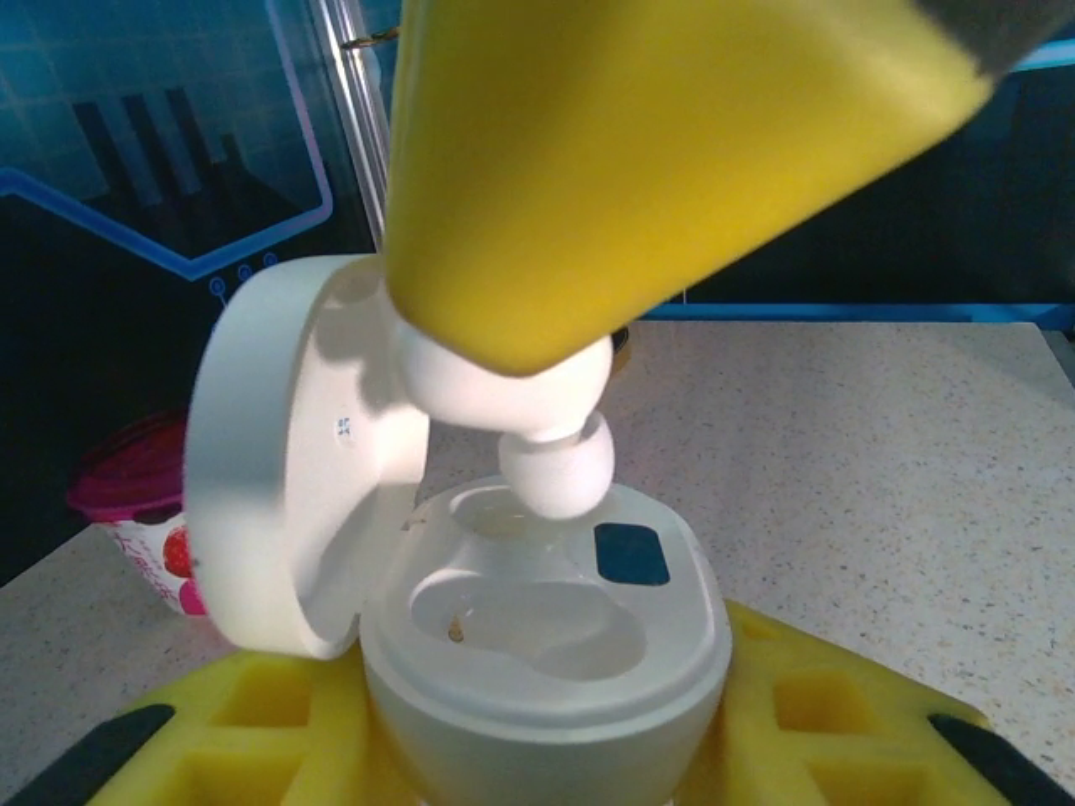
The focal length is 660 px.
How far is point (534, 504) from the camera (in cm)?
8.6
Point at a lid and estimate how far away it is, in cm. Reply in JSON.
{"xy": [308, 440], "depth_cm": 7.2}
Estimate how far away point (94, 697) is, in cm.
36.2
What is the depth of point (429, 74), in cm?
3.9
